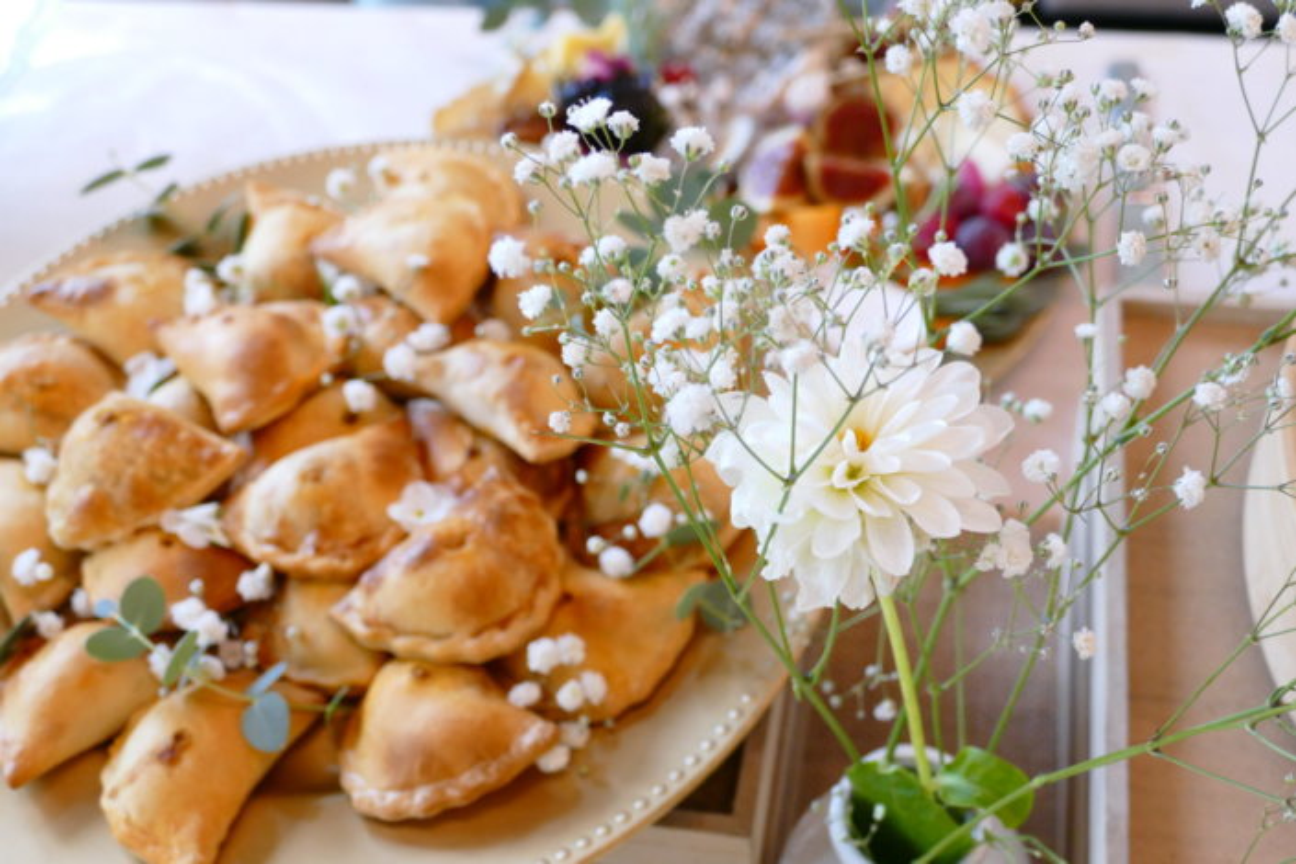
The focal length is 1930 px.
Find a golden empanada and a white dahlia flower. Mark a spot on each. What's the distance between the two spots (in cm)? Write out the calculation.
Golden empanada: pixel (462, 581), depth ≈ 74.0 cm
White dahlia flower: pixel (863, 469), depth ≈ 52.5 cm
Offset in the image plane ≈ 13.8 cm
Depth offset = 74.0 - 52.5 = 21.5 cm
Straight-line distance = √(offset in the image plane² + depth offset²) = √(13.8² + 21.5²) = 25.5 cm
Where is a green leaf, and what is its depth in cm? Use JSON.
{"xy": [984, 785], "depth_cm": 62.1}
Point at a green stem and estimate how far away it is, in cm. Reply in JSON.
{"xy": [907, 688], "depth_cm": 59.4}
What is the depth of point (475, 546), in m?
0.749
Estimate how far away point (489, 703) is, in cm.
73.2
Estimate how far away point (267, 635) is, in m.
0.771
